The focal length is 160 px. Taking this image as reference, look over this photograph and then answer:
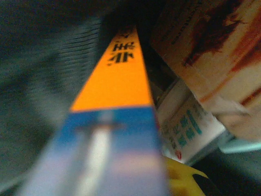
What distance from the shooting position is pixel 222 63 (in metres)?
0.091

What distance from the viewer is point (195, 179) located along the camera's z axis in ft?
0.197

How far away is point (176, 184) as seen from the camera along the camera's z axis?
0.192 feet

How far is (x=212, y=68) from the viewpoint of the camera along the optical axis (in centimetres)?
9.6

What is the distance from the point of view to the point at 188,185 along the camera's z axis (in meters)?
0.057

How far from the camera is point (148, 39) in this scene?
0.533 ft

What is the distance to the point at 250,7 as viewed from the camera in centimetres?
8.2

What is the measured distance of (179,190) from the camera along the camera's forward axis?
0.185 feet

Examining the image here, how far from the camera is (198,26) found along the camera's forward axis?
0.112 metres
